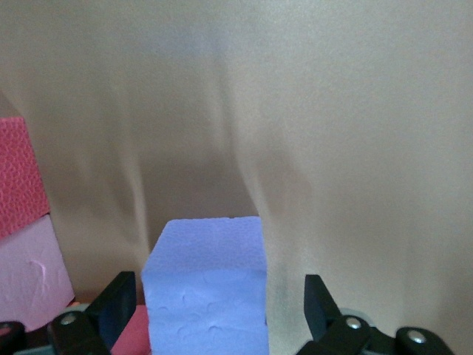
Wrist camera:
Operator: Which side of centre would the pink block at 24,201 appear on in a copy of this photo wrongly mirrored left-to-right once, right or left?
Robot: right
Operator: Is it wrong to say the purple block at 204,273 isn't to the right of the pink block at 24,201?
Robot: yes
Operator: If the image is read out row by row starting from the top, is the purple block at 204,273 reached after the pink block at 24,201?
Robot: yes
